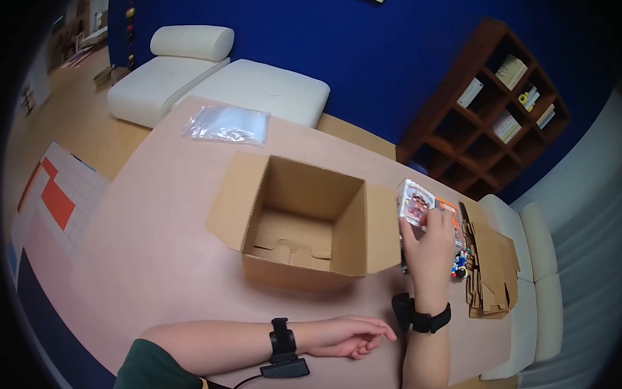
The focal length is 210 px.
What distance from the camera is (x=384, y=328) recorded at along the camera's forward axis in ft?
0.85

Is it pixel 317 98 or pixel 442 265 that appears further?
pixel 317 98

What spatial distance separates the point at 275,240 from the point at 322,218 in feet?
0.36

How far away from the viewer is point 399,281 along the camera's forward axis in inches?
15.87

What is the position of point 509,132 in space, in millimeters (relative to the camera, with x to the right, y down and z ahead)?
(1704, -562, 1142)

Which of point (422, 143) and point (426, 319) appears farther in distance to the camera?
point (422, 143)

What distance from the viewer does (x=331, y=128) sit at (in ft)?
5.93

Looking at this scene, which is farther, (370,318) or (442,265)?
(370,318)

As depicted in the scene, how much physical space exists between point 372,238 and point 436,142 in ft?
5.34

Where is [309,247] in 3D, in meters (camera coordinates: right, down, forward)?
(-0.004, 0.100, 0.388)

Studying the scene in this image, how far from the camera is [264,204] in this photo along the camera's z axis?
39.3 cm

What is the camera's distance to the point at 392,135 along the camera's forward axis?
189.6 cm

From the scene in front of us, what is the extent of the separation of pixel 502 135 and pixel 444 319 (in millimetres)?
1873

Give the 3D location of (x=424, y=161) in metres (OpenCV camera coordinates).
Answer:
(1.061, -0.316, 1.760)

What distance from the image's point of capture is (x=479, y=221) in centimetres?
52.1

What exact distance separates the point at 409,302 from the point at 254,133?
1.614 feet

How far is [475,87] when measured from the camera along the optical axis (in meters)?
1.04

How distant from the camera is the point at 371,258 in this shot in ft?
0.82

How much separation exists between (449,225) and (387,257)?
12.4 cm

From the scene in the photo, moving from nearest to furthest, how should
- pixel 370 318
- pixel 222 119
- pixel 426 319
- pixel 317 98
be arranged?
1. pixel 426 319
2. pixel 370 318
3. pixel 222 119
4. pixel 317 98

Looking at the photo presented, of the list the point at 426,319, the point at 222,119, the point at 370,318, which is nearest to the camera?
the point at 426,319

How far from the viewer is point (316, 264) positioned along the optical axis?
0.38 m

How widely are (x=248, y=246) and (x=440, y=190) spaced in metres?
0.59
